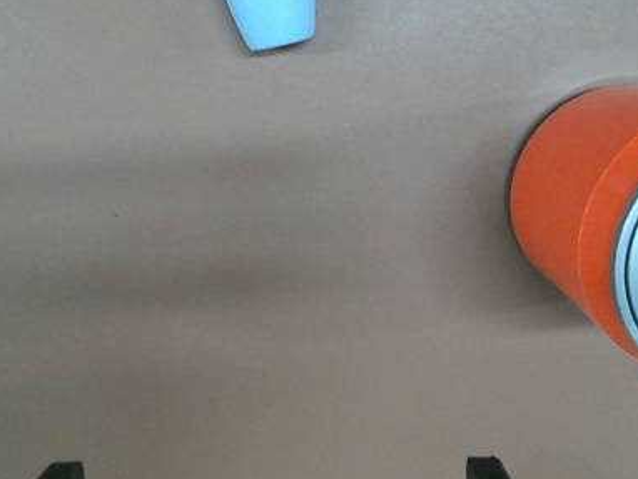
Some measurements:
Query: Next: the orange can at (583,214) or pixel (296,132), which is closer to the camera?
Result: the orange can at (583,214)
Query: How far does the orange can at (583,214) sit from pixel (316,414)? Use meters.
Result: 0.336 meters
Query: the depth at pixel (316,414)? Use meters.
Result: 0.624 meters
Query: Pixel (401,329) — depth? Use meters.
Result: 0.597 meters
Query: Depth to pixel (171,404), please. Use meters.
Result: 0.626 meters
